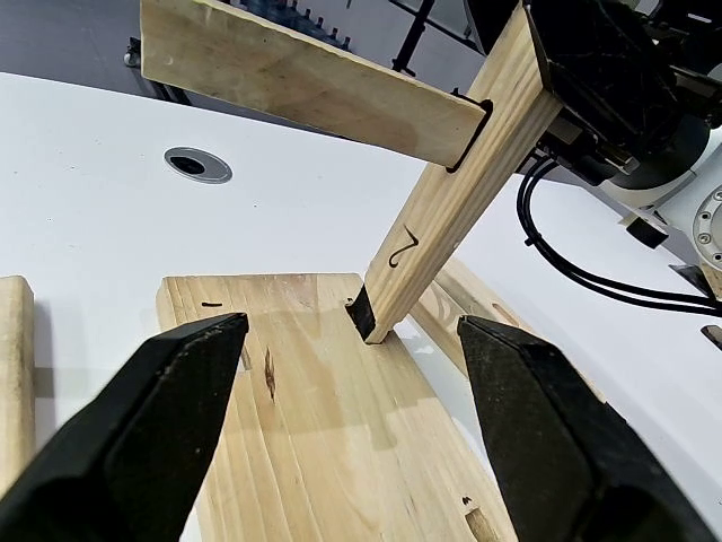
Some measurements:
**Question:** the depth at the point at (x=679, y=190)?
**Answer:** 21 cm

**Question:** Depth reading at the point at (x=260, y=27)?
**Answer:** 11 cm

**Question:** Straight-line distance, the point at (x=260, y=27) to the point at (x=518, y=61)?
**Answer:** 11 cm

**Question:** How far does the point at (x=146, y=197) lie from the point of view of this shot?
**Answer:** 26 cm

**Question:** Tell me the distance from the viewpoint to the point at (x=518, y=61).
**Answer:** 15 cm

**Question:** Is the point at (x=363, y=353) nearer to the point the photo was taken from than the point at (x=212, y=499)?
**Answer:** no

**Question:** Find the distance between the point at (x=212, y=499) and the point at (x=679, y=190).
**Answer:** 30 cm

